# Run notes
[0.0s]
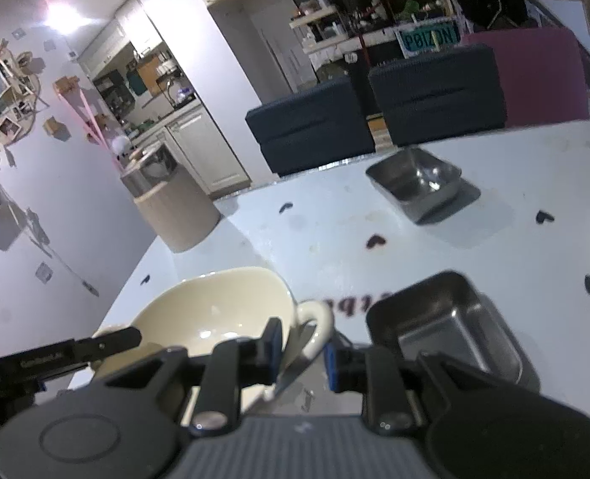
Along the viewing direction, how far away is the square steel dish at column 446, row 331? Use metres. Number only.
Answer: 0.298
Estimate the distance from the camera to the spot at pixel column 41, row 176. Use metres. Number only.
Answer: 0.846
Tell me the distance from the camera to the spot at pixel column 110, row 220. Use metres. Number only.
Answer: 1.106
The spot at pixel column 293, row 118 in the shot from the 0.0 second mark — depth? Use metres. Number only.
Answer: 1.003
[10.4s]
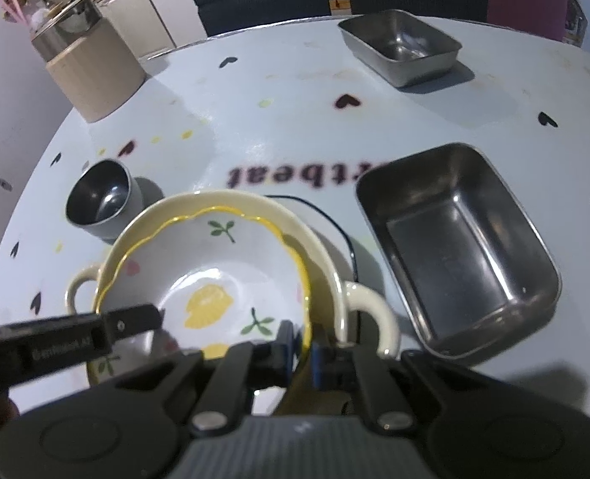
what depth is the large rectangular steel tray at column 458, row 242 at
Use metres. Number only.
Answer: 0.244
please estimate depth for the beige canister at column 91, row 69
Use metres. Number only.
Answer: 0.441
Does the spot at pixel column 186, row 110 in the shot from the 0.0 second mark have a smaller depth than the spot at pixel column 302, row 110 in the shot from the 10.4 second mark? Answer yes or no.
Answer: no
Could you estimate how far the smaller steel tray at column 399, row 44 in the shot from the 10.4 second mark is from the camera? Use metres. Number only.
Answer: 0.403
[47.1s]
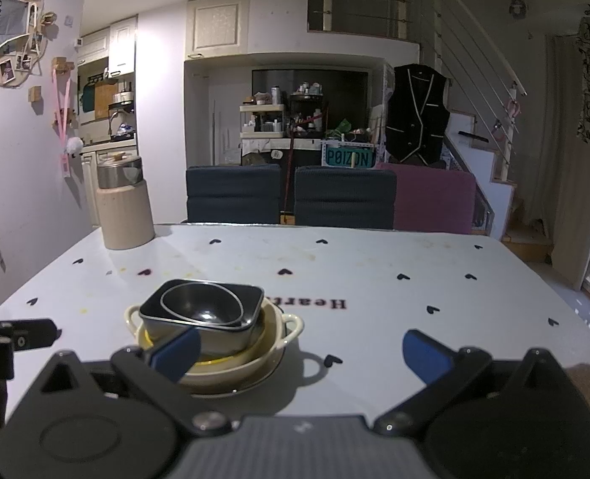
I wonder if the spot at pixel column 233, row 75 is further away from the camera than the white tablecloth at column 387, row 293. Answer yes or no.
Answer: yes
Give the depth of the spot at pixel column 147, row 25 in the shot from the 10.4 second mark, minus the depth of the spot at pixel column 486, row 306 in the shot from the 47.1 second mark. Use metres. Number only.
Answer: 1.326
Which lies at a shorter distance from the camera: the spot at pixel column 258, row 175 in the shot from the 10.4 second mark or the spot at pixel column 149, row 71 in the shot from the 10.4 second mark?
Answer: spot at pixel column 258, row 175 in the shot from the 10.4 second mark
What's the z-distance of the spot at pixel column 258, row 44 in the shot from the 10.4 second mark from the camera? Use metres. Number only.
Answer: 0.491
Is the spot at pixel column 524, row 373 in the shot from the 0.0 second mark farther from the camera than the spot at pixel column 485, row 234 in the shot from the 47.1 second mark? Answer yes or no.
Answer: no
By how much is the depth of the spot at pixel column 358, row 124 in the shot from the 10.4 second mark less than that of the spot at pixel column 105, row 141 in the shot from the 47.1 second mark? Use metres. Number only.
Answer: 2.083
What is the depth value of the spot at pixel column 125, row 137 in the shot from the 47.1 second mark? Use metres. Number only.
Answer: 2.300
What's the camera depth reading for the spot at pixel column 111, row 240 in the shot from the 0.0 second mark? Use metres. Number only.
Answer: 1.096
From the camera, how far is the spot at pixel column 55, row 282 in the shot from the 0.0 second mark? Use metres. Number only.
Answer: 0.831
